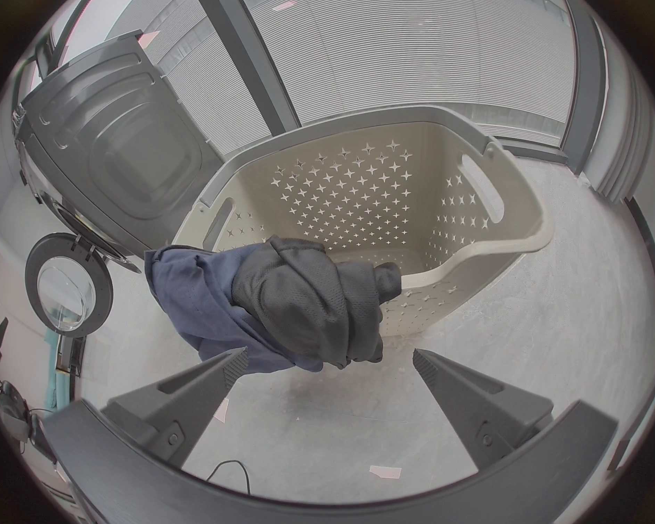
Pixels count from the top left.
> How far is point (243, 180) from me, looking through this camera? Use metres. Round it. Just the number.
0.30
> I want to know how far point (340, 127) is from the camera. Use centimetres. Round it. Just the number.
23
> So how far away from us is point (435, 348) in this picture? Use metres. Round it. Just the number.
0.34
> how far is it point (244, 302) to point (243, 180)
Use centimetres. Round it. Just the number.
26
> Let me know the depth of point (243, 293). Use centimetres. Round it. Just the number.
13
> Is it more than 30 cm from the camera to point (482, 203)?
no
